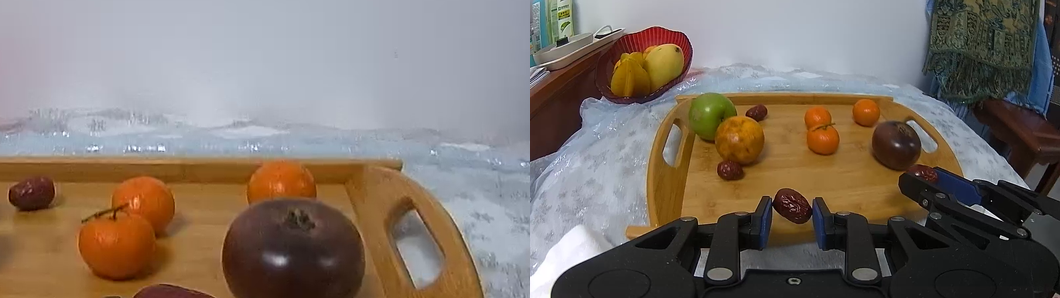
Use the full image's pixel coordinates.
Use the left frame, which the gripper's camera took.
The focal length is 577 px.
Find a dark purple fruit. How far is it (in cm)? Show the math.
Location: (293, 264)
Edges: (221, 264), (365, 264)
Apparent size = 365 - 221 = 144 px
Real size: about 6.4 cm
Distance = focal length * real size / apparent size = 577 * 6.4 / 144 = 25.6 cm
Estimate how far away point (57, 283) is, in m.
0.29
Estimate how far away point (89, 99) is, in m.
0.75
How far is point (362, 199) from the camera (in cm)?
36.4
